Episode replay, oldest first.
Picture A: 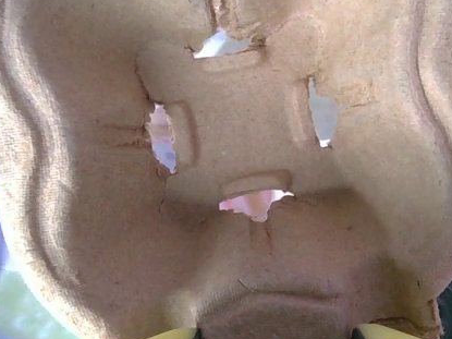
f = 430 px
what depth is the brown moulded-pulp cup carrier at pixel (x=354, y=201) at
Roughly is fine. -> 4 in
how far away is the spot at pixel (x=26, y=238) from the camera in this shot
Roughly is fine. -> 4 in
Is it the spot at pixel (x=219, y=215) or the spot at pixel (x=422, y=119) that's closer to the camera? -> the spot at pixel (x=422, y=119)
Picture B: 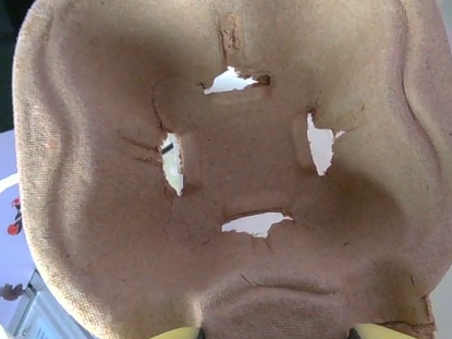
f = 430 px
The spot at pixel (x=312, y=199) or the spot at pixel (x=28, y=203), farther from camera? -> the spot at pixel (x=312, y=199)
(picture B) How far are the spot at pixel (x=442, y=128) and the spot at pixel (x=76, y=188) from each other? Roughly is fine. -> 3 in
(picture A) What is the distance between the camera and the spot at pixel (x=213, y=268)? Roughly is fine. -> 4 in
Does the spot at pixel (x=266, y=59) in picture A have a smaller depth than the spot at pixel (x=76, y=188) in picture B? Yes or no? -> no
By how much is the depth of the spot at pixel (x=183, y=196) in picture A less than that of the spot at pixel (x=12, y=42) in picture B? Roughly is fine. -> 2 in
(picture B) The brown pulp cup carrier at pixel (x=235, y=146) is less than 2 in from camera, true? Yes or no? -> no
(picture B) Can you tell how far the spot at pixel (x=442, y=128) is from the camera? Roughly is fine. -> 3 in
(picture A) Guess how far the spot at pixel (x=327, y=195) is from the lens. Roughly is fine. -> 4 in
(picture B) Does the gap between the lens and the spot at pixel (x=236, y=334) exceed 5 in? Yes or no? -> no
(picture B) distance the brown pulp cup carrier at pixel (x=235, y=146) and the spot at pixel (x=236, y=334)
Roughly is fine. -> 2 in
